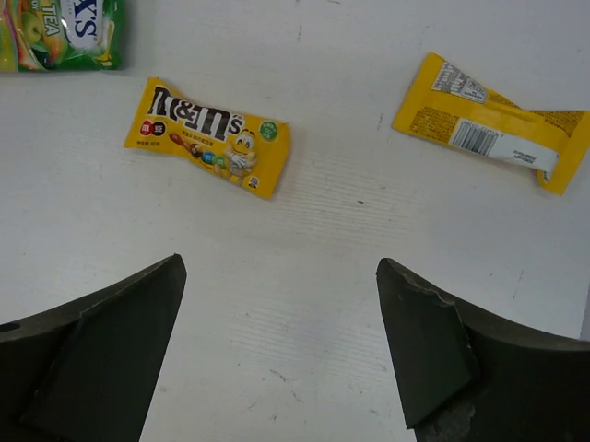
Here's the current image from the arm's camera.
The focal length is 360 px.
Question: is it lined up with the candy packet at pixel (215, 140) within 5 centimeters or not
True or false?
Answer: false

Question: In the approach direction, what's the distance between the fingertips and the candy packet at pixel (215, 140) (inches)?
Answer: About 6.2 inches.

